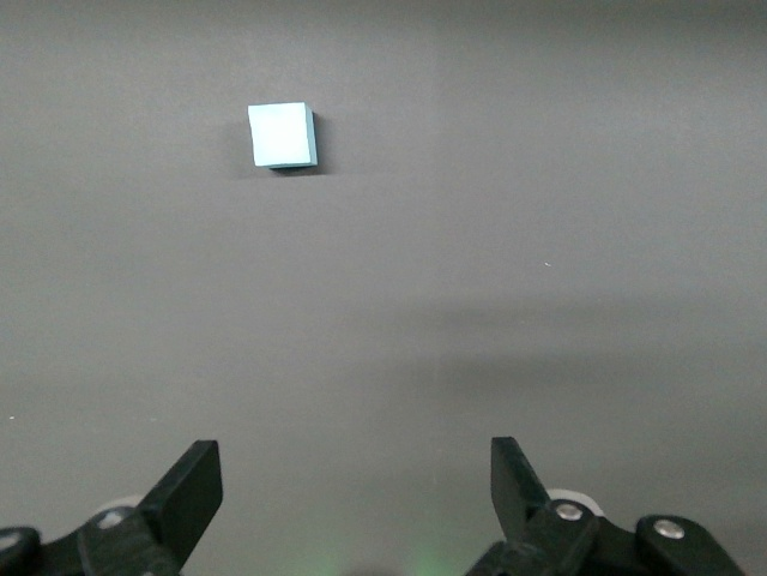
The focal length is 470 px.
how much do we translate the arm in the plane normal to the approach direction to target the sky-blue cube
Give it in cm. Digits only. Count right and down as positive.
-10.1, -20.7

how far in front of the tool tip is the sky-blue cube, along the approach
Give it in cm. Digits only.
33.8

